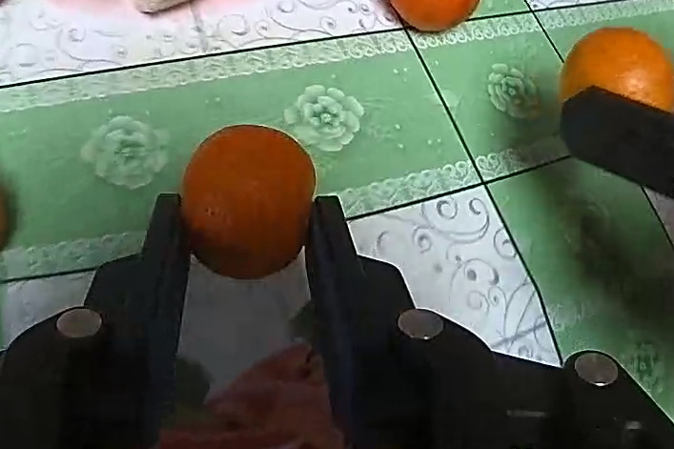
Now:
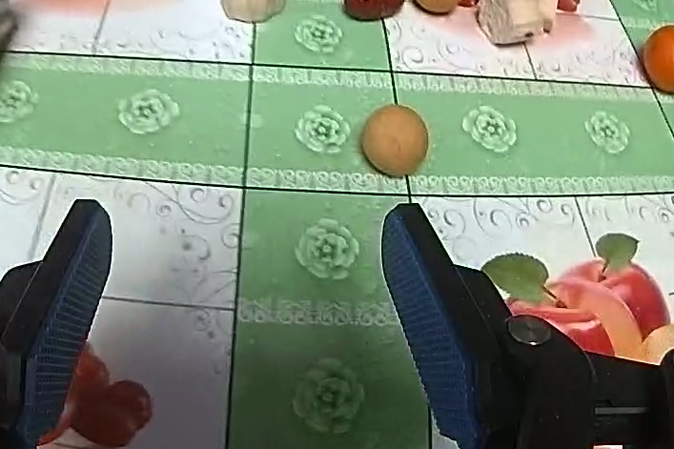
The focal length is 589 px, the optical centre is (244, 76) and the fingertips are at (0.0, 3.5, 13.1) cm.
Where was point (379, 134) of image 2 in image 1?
out of view
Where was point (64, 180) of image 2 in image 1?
out of view
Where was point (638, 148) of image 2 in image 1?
[378, 133]
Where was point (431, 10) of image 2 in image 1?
out of view
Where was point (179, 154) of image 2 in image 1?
out of view
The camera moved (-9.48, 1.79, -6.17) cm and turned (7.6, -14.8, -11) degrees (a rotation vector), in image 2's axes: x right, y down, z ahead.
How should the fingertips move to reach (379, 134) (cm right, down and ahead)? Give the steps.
Same point in image 1: out of view, so can't triangulate
Depth by eye ≈ 19.6 cm
Right of the camera = (x − centre x) × depth / focal length = (379 − 244) × 19.6 / 589 = 4.5 cm
Down from the camera = (y − centre y) × depth / focal length = (134 − 76) × 19.6 / 589 = 1.9 cm
From the fingertips = (right, down, depth) − fingertips = (4.5, 1.9, 19.6) − (0.0, 3.5, 13.1) = (4.5, -1.6, 6.5) cm
If I closed now, would that point be between the fingertips? no
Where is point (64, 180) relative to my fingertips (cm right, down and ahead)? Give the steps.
Same point in image 1: out of view, so can't triangulate
Depth by eye ≈ 20.0 cm
Right of the camera ≈ -6.4 cm
Down from the camera ≈ 3.7 cm
From the fingertips = (right, down, depth) − fingertips = (-6.4, 3.7, 20.0) − (0.0, 3.5, 13.1) = (-6.4, 0.2, 6.9) cm
If I closed now, would that point be between the fingertips? no
